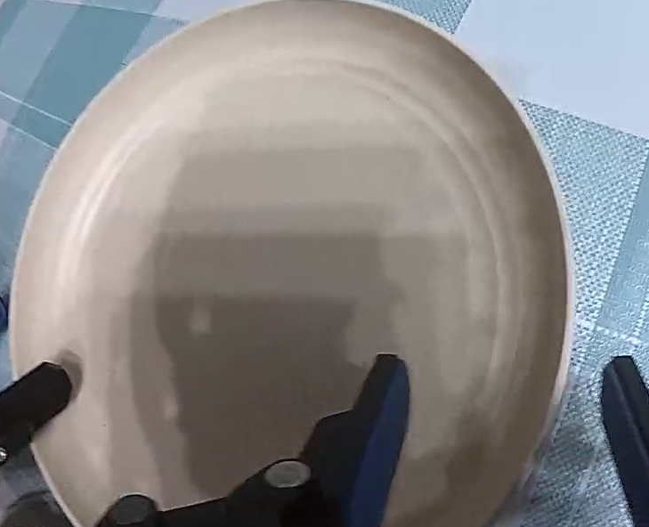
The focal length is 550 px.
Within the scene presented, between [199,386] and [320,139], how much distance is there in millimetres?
95

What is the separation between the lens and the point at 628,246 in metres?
0.148

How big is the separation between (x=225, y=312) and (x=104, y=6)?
0.207 meters

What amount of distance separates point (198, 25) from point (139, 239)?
0.276ft

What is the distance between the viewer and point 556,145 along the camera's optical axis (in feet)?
0.539

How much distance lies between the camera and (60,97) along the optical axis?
26.6 centimetres

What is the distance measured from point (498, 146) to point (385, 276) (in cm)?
5.3

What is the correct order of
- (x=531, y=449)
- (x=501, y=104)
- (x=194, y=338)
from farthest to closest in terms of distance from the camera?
(x=194, y=338)
(x=501, y=104)
(x=531, y=449)

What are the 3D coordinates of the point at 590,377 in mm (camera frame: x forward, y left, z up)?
(144, -77, -35)

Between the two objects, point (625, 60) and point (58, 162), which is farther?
point (58, 162)

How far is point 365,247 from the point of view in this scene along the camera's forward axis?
17.3cm

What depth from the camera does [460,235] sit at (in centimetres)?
16.1

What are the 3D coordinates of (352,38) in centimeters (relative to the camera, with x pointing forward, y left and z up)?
(18.0, -0.6, 7.8)

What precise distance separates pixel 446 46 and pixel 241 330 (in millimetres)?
114

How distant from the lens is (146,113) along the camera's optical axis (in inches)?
8.34

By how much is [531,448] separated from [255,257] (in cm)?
10.9

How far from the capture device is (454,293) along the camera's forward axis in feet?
0.524

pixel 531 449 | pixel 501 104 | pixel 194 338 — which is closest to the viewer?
pixel 531 449

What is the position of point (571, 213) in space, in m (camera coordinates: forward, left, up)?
(0.158, -0.077, 0.016)

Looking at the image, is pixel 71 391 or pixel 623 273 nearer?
pixel 623 273

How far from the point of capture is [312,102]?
189mm

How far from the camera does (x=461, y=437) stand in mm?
149

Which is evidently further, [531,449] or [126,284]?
[126,284]
